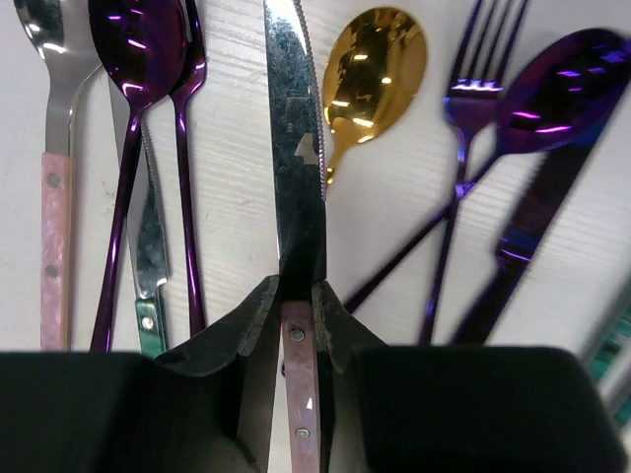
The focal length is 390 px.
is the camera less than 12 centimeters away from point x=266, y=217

no

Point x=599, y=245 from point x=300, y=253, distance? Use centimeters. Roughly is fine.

~15 centimeters

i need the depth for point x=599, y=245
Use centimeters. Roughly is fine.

It's about 18 centimeters away.

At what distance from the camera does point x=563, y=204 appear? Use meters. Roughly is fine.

That's 0.18 meters.

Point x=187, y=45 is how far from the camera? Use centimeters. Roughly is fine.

I'd estimate 16 centimeters.

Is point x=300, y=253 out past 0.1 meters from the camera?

yes

